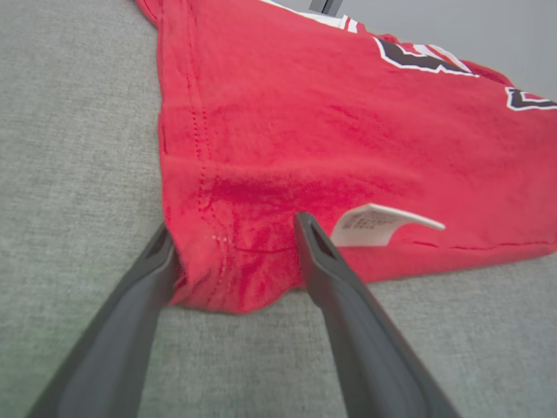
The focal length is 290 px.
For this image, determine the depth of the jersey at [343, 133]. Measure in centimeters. approx. 15.1 cm
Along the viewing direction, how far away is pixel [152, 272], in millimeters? approx. 74 mm
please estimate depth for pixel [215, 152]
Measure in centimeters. approx. 12.0 cm
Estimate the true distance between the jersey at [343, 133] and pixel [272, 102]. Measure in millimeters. approx. 40 mm
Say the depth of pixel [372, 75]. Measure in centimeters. approx. 18.2 cm
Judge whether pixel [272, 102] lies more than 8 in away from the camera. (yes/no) no
